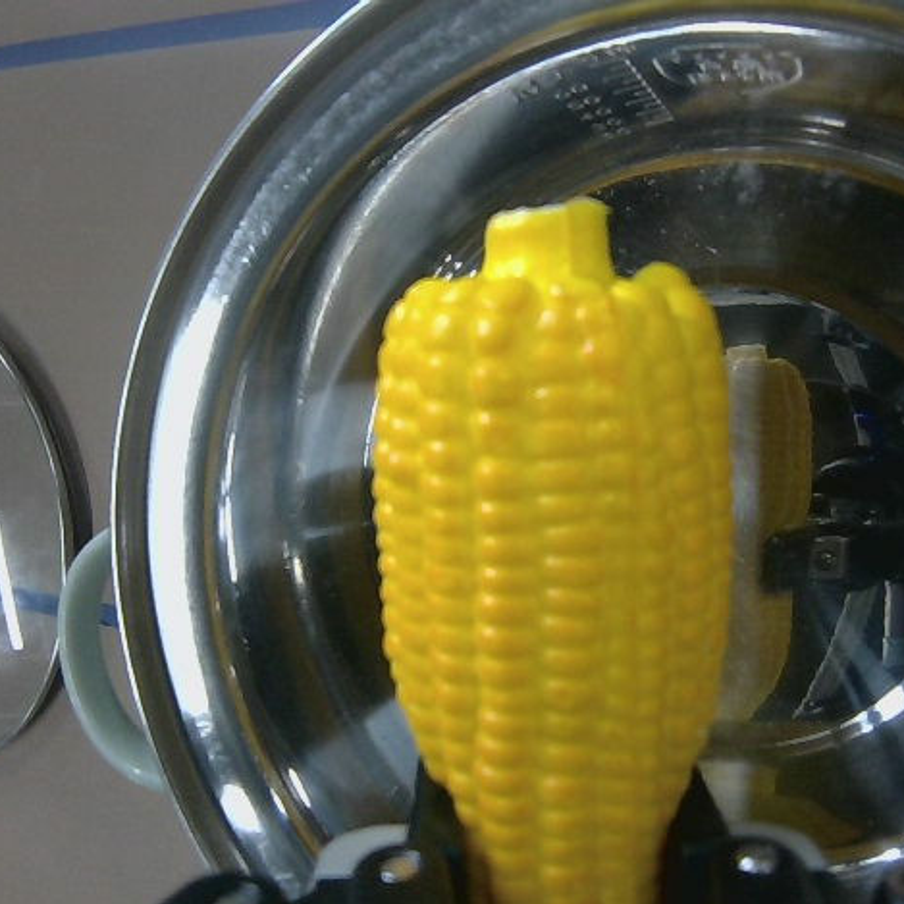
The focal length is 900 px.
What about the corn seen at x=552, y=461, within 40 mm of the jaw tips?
no
